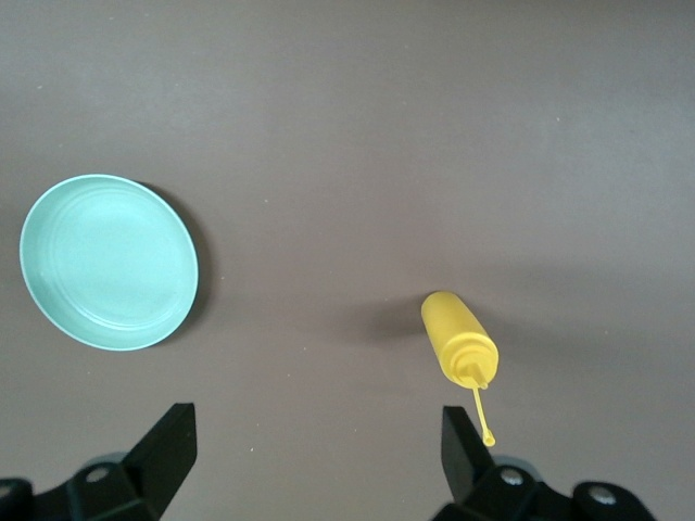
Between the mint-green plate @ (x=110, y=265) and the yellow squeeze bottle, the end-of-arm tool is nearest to the yellow squeeze bottle.
